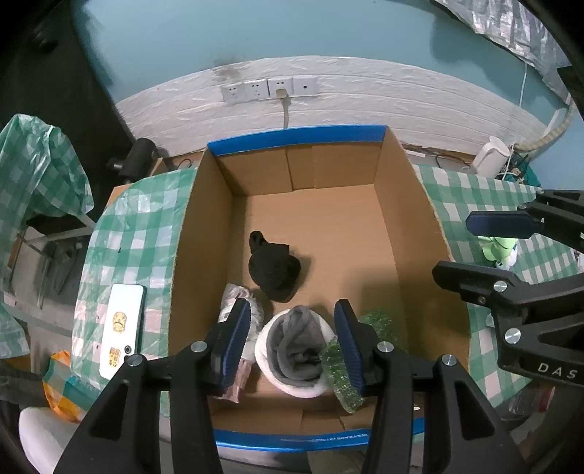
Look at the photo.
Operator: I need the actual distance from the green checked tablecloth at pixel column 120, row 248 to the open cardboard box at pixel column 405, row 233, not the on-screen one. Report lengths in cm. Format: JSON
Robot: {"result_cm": 44.0}
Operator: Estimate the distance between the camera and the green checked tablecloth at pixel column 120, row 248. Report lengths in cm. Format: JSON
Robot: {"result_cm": 31.7}
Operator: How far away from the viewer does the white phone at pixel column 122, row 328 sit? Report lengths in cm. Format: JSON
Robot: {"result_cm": 24.7}
